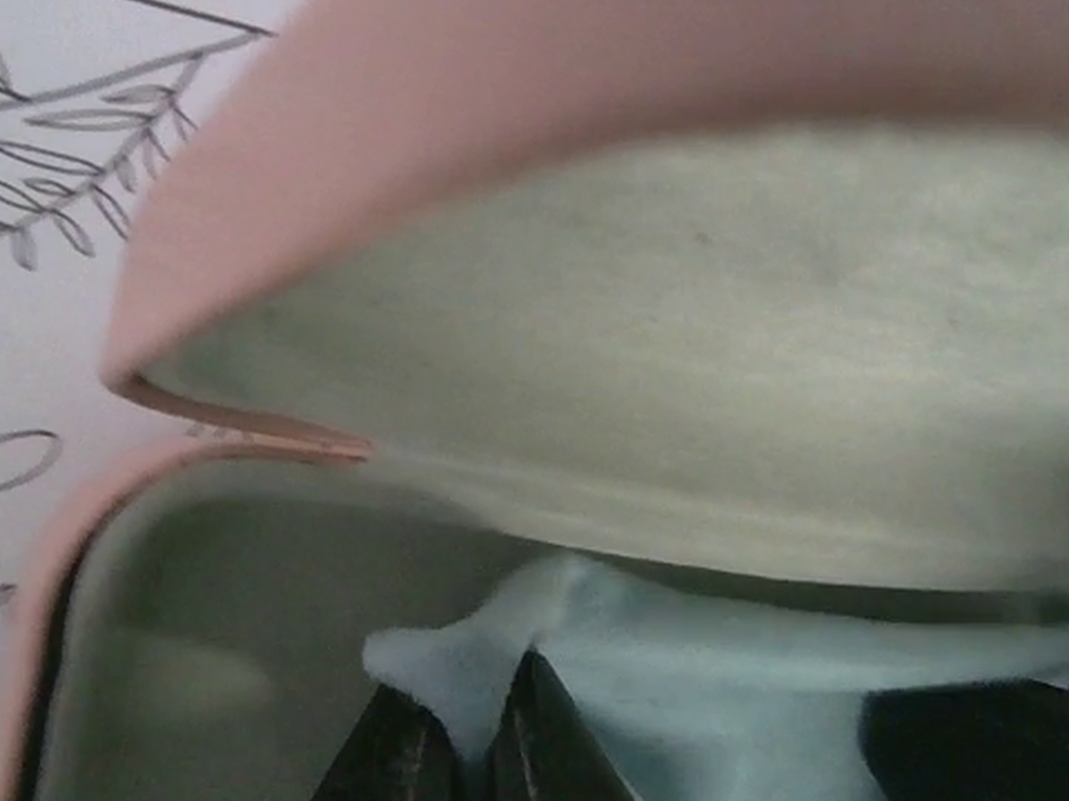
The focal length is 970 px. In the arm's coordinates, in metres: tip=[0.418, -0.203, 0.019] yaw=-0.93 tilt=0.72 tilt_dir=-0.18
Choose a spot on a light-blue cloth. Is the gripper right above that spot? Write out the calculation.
Light-blue cloth: at (722, 686)
Spot straight below the gripper: (472, 703)
Error right in the image ~ 0.039 m
Error up in the image ~ -0.006 m
Image right, in the arm's axes = (cos(yaw), sin(yaw)) = (cos(-0.93), sin(-0.93)) = (0.598, -0.802)
Image up, in the arm's axes = (-sin(yaw), cos(yaw)) = (0.802, 0.598)
Move = error right * image right + error up * image up = 0.039 * (0.598, -0.802) + (-0.006) * (0.802, 0.598) = (0.019, -0.035) m
New position = tip + move = (0.418, -0.203) + (0.019, -0.035) = (0.437, -0.238) m
Distance to move = sqrt(0.019**2 + (-0.035)**2) = 0.040 m
Lined up (within 0.02 m)? 0.040 >= 0.02, so no
